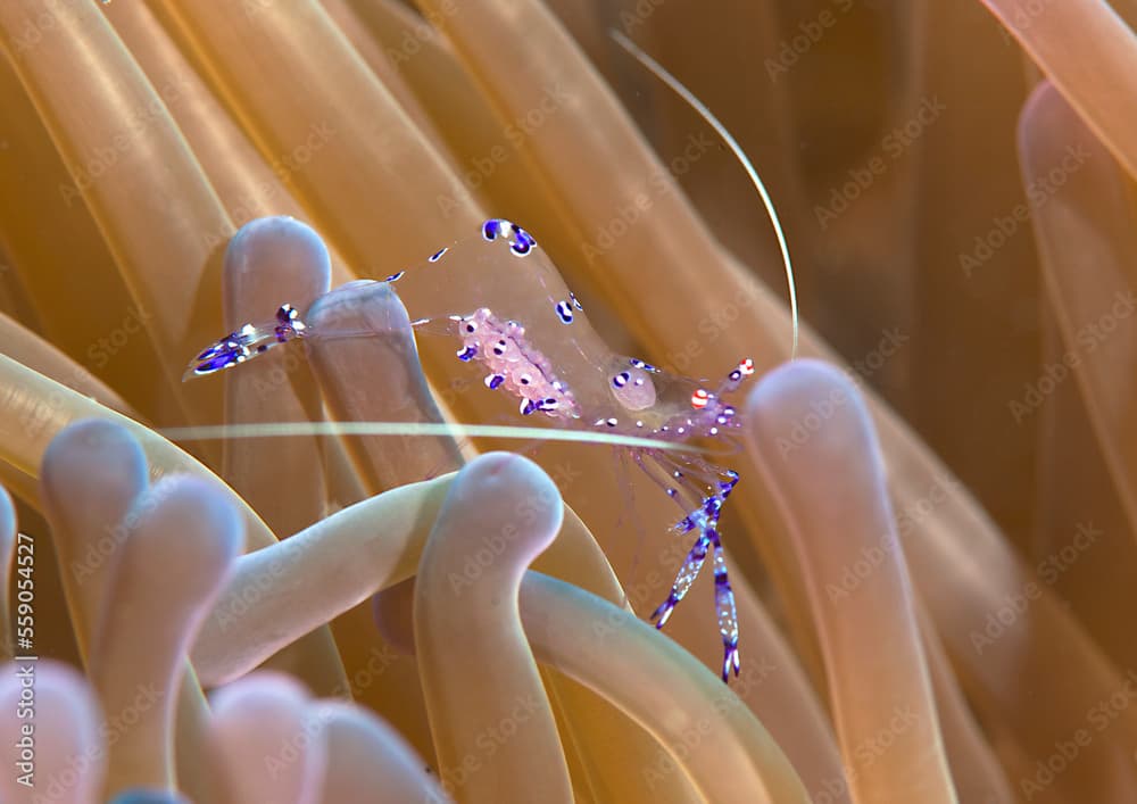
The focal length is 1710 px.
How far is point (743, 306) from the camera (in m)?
0.068
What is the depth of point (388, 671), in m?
0.062
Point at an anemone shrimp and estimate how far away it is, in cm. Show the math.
Position in the image: (567, 369)
Opposite edges: (395, 273), (736, 473)
Size in the image = √((736 − 395)² + (473 − 273)²) = 395 px
Actual size ≈ 1.5 cm
Depth = focal length × actual size ÷ size in the image = 1710 × 1.5 ÷ 395 = 6.5 cm
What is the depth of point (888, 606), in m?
0.051
